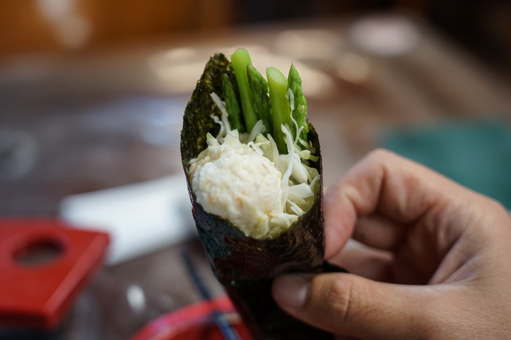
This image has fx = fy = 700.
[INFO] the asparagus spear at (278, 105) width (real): 0.3 inches
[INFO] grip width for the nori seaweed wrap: 2.1 inches
